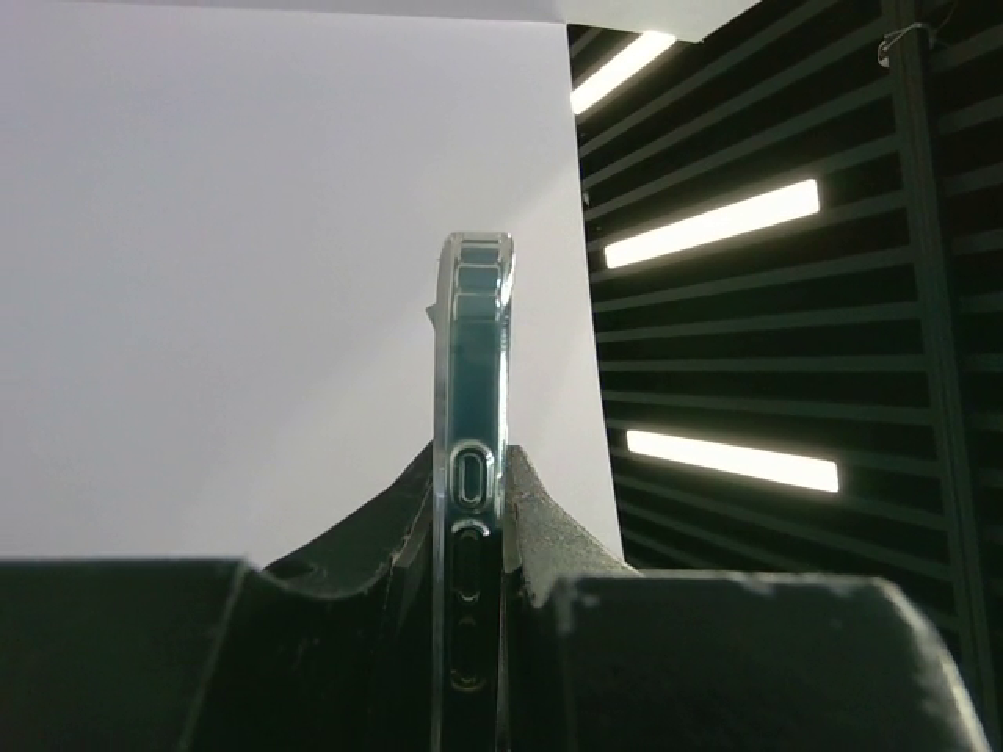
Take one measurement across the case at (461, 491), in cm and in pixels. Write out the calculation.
True size ~ 1.1 cm
Edges: (432, 491), (503, 492)
Size in the image = sqrt((503 - 432)**2 + (492 - 491)**2) = 71 px
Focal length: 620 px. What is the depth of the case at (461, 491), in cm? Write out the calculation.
Depth = focal length * true size / size in the image = 620 * 1.1 / 71 = 9.6 cm
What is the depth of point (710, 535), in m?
2.823
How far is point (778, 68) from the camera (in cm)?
201.8
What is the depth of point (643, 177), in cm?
277.3
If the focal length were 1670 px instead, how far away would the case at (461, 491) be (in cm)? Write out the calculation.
Depth = focal length * true size / size in the image = 1670 * 1.1 / 71 = 25.9 cm
